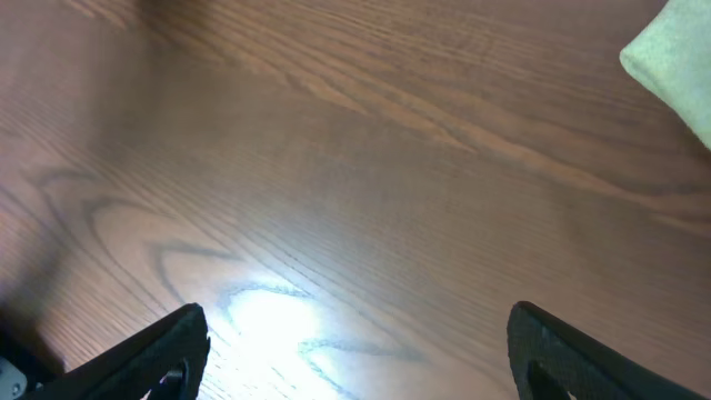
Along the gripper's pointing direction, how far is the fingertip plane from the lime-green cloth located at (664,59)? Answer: 22.2 cm.
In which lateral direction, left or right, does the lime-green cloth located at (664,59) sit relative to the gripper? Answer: Right.
